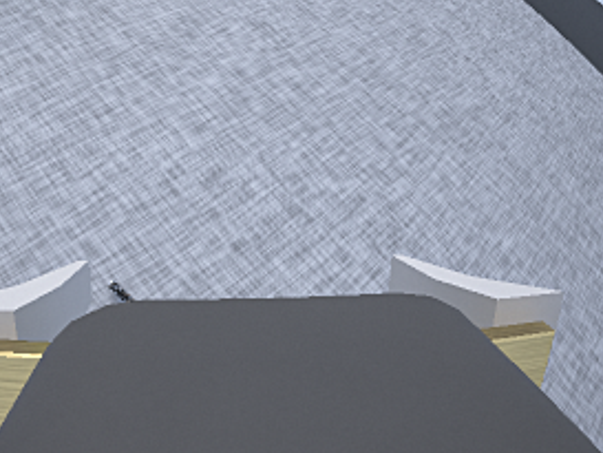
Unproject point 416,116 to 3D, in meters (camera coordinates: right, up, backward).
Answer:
(0.090, 0.083, -0.391)

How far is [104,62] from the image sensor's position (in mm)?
312

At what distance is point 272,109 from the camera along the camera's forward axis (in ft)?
1.12

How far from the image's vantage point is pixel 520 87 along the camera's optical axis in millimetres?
476

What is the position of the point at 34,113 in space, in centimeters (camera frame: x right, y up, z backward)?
(-15.7, 6.7, -27.5)

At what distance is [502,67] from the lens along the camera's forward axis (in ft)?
1.58

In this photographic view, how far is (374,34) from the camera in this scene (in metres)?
0.43

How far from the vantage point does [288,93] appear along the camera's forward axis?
1.162 ft

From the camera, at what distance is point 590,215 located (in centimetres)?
41.9

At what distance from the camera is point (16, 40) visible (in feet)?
0.97

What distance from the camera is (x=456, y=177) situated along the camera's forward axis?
0.37 m
